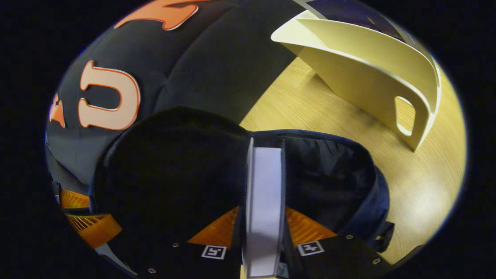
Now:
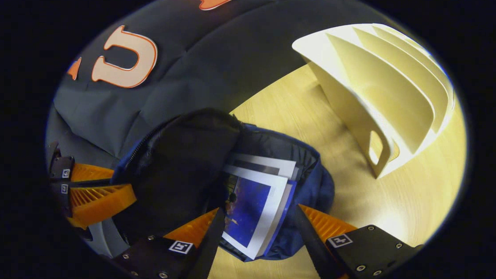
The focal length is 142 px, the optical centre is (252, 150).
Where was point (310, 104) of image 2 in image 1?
[312, 98]
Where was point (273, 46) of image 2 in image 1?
[253, 51]
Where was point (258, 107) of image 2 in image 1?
[260, 119]
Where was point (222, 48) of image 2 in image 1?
[202, 67]
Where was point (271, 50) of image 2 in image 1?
[251, 56]
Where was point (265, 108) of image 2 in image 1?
[268, 118]
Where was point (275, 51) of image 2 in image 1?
[257, 56]
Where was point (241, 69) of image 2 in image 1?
[229, 84]
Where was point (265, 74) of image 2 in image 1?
[254, 83]
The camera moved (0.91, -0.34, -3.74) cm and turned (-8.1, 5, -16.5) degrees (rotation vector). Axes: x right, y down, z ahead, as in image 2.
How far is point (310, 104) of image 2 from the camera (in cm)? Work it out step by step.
Match in image 1: (312, 98)
Lens distortion: too large to triangulate
Depth by eye ≈ 32.3 cm
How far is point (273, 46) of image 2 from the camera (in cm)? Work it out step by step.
Match in image 1: (253, 51)
Lens distortion: too large to triangulate
Depth by eye ≈ 31.7 cm
